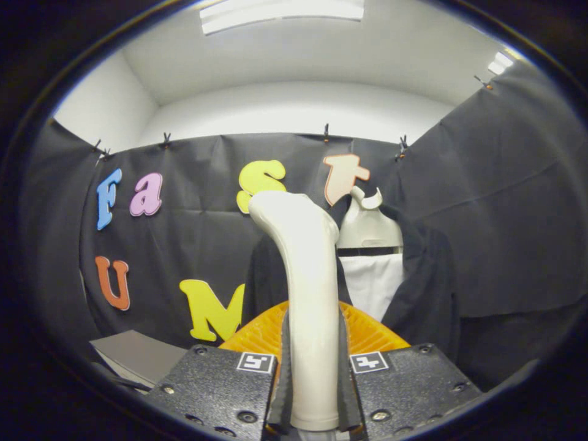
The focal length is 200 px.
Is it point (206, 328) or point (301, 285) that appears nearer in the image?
point (301, 285)

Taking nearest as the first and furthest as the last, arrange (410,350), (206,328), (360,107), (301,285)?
(410,350) → (301,285) → (206,328) → (360,107)

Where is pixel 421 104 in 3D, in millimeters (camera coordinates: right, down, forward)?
(864, -965, 926)

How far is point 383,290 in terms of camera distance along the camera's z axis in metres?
0.268

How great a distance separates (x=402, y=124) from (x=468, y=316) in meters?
1.085

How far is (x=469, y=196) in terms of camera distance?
376 millimetres

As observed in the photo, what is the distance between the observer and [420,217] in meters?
0.601

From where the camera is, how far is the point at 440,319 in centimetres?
22.8

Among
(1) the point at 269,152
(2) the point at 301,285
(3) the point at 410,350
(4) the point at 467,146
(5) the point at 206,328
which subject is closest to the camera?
(3) the point at 410,350

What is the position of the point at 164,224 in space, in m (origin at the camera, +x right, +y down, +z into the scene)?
(-0.488, 0.015, 0.619)

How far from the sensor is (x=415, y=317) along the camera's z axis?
0.781ft

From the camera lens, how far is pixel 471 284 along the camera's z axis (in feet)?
1.076

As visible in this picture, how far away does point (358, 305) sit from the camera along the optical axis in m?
0.260

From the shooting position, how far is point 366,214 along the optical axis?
1.089 feet

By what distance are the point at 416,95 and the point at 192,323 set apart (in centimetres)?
200.0

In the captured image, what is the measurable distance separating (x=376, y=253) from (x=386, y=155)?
689 mm

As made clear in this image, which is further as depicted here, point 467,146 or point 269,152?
point 269,152

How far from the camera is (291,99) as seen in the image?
0.871 m

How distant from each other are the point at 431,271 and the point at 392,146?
76.8 cm

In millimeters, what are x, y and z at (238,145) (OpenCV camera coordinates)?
(-227, -338, 710)

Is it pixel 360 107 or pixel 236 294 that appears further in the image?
pixel 360 107

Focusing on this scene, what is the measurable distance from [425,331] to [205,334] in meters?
0.691

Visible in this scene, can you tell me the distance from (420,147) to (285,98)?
0.745m
